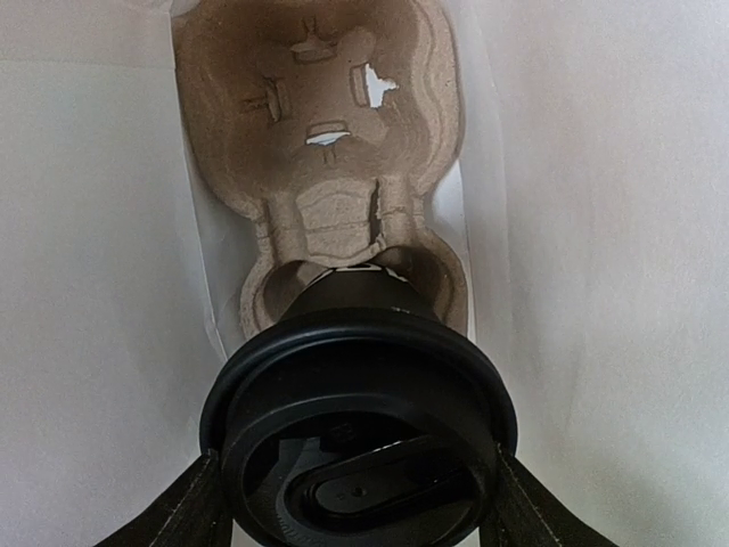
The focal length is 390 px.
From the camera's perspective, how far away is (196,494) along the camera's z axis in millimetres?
68

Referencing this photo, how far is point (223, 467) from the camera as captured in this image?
7.5 centimetres

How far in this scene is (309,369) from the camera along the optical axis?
0.255 feet

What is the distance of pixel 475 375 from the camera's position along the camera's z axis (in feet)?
0.28

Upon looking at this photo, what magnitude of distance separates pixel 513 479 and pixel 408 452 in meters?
0.02

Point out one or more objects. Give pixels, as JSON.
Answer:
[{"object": "brown pulp carrier", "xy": [325, 137]}]

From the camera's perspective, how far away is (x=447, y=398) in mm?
76

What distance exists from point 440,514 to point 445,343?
0.04m

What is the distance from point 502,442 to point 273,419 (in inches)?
2.26

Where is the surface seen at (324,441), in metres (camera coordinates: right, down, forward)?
(-0.006, 0.034, 0.075)

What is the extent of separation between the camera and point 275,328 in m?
0.08

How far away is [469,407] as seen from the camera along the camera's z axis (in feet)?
0.26

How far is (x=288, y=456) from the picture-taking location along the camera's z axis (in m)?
0.08

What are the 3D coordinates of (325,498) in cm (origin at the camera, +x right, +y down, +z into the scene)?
(-0.7, 5.1, 7.9)

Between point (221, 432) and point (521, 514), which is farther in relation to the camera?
point (221, 432)
